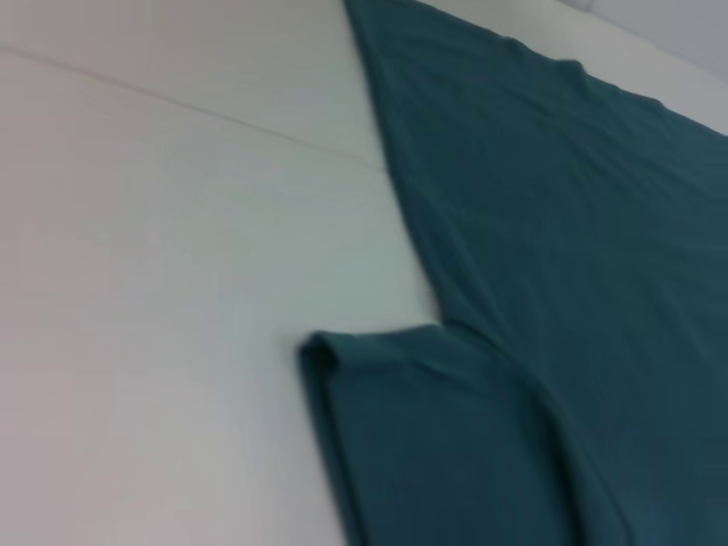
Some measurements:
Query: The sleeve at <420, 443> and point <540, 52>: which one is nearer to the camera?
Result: the sleeve at <420, 443>
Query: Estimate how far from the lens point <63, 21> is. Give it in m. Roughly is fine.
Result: 0.35 metres
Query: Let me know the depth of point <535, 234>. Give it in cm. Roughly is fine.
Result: 40 centimetres
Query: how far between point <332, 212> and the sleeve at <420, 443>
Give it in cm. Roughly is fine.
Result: 13 centimetres
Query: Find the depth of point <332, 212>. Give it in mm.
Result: 329 millimetres
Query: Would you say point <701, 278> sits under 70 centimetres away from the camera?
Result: yes
